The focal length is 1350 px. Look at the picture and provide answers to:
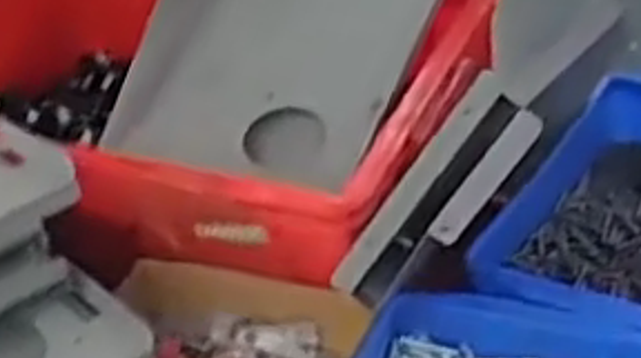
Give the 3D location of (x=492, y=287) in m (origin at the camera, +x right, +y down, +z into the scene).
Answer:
(0.103, 0.065, 0.804)

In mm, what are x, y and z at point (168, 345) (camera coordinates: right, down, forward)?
(-96, 106, 855)

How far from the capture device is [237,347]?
0.859 m

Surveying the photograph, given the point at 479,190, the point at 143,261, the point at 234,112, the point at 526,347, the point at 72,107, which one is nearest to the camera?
the point at 479,190

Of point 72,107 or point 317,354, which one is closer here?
point 317,354

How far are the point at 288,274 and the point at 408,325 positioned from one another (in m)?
0.090

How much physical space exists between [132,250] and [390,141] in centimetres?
18.7

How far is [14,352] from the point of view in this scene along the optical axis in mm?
776

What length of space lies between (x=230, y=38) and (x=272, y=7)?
39 mm

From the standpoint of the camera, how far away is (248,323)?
870 mm

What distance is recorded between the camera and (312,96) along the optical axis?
0.983 metres

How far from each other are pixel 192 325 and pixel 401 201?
180 millimetres

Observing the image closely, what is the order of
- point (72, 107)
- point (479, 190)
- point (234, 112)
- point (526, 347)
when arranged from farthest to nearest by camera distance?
point (72, 107) → point (234, 112) → point (526, 347) → point (479, 190)

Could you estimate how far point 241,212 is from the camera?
818 millimetres

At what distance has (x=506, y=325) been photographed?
31.15 inches

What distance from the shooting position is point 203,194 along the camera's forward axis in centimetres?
82.4

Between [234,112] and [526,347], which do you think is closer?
[526,347]

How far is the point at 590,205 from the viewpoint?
92.9cm

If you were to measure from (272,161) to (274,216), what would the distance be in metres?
0.111

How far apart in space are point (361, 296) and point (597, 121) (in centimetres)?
26.6

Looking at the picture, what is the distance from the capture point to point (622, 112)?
3.173 feet

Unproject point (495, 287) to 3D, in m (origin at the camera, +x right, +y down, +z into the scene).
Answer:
(0.105, 0.065, 0.805)
